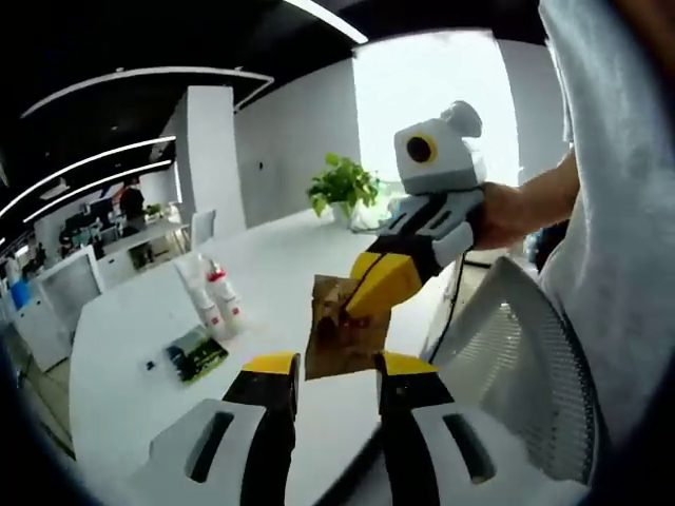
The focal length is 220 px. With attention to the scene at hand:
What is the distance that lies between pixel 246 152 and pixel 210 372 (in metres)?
3.85

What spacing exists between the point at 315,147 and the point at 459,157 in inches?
113.54

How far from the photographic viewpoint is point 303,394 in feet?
0.90

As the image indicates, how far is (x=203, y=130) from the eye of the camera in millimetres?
2131

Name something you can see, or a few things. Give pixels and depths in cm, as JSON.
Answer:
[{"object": "flat green packet", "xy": [197, 352], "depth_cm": 34.2}]

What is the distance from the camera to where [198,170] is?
2.24 meters

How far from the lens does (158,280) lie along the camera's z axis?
26.77 inches

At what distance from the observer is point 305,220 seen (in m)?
1.38

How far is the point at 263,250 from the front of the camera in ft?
2.96

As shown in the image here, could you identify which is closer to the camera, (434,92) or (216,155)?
(434,92)

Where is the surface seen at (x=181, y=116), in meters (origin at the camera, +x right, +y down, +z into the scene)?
(-2.113, -1.803, 1.974)

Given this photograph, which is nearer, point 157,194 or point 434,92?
point 434,92

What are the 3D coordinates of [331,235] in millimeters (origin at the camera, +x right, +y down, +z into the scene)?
(-45, -78, 1013)

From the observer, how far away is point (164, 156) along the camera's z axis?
3891 mm

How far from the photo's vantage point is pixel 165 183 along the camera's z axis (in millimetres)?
4161

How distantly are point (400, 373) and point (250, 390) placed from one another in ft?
0.20

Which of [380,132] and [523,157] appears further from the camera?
[380,132]

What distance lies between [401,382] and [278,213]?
3501 mm
